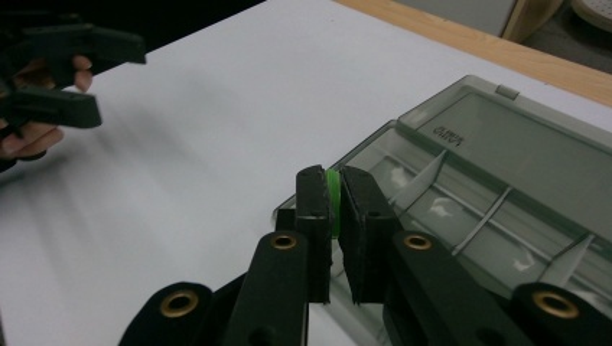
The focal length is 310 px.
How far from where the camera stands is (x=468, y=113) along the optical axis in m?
0.30

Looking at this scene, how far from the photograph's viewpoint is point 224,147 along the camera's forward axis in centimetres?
30.8

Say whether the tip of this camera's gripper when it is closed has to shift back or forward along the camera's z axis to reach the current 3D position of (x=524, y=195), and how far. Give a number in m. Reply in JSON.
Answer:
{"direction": "forward", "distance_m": 0.089}

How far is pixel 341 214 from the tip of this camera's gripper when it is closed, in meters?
0.03

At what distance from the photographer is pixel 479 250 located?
8.71 inches

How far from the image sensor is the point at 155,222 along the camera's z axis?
0.26 metres

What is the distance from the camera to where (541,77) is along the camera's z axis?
0.37m

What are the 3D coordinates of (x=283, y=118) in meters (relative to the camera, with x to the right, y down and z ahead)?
(-0.023, -0.056, 0.327)

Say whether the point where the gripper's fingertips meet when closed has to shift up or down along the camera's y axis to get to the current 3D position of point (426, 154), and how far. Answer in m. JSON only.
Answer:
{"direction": "up", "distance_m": 0.021}

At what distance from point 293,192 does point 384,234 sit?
202 mm

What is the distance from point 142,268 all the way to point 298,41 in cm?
33.4

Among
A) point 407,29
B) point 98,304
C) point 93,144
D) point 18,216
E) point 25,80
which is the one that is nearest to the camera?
point 98,304

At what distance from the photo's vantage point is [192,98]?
362mm

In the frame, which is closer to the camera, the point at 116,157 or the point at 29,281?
the point at 29,281

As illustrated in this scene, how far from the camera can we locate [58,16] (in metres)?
0.27

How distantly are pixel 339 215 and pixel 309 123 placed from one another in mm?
244

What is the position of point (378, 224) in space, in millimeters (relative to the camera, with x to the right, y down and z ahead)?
(15, 11, 66)

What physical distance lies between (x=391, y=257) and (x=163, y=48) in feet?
1.56

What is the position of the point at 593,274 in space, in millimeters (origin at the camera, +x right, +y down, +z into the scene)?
(180, 64, 195)

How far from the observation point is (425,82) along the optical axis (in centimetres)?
34.6

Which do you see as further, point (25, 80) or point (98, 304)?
point (25, 80)

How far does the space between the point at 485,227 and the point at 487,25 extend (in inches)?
54.18

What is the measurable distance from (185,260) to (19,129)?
166 millimetres

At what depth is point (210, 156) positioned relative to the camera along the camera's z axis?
0.990ft

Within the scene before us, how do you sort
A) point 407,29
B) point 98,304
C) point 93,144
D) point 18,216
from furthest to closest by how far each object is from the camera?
point 407,29 → point 93,144 → point 18,216 → point 98,304

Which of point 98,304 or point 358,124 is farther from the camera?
point 358,124

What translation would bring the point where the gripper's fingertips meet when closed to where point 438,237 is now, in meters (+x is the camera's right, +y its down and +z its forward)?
(0.089, 0.041, 0.119)
